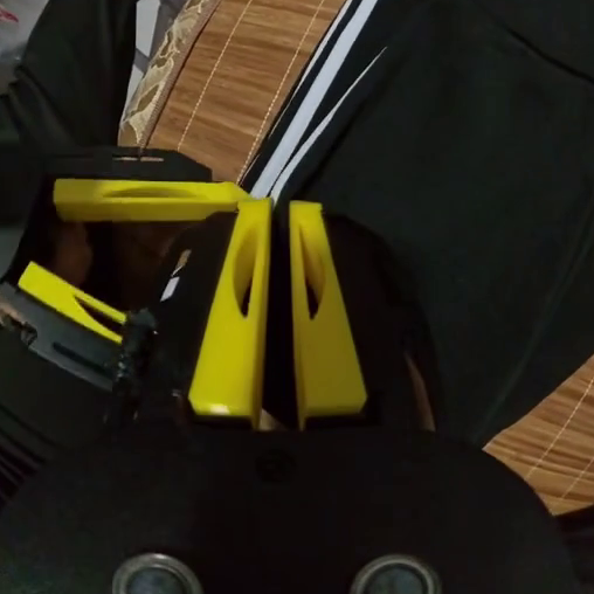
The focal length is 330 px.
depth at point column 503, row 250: 7.0 in.
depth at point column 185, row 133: 10.1 in.
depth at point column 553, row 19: 4.9 in.
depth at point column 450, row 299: 7.5 in.
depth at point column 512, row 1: 5.1 in.
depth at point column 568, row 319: 6.7 in.
